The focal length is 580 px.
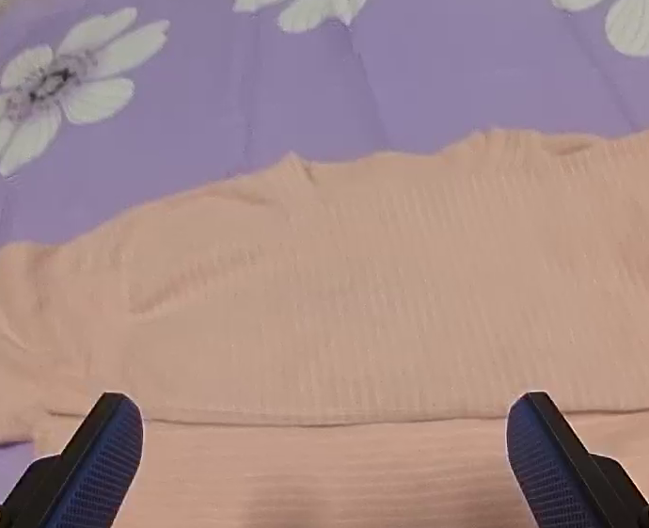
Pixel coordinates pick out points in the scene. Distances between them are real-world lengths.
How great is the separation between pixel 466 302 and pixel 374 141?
13.7 cm

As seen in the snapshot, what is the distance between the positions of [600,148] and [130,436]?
0.909 feet

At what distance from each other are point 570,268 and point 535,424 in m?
0.19

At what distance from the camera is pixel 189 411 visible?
0.873ft

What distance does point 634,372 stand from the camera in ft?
0.74

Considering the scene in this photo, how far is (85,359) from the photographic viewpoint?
0.30 meters

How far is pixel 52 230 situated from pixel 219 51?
0.700 feet

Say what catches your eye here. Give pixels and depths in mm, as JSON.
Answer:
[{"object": "purple flowered blanket", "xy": [427, 55], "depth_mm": 404}]

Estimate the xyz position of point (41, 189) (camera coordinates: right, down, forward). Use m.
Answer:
(-0.221, -0.057, 0.414)

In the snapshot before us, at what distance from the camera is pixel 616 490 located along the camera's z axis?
7.9cm

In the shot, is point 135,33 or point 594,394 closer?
point 594,394

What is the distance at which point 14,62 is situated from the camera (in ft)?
1.88

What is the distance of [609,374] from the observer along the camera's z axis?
231mm

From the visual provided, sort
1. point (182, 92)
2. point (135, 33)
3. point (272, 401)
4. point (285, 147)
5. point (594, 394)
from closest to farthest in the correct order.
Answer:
point (594, 394) < point (272, 401) < point (285, 147) < point (182, 92) < point (135, 33)

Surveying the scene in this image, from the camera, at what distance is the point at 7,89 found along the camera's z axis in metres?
0.54

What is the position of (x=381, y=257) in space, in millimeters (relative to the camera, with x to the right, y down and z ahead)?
(29, -3, 298)

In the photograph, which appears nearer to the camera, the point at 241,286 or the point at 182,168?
the point at 241,286

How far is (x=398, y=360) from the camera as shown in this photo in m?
0.26
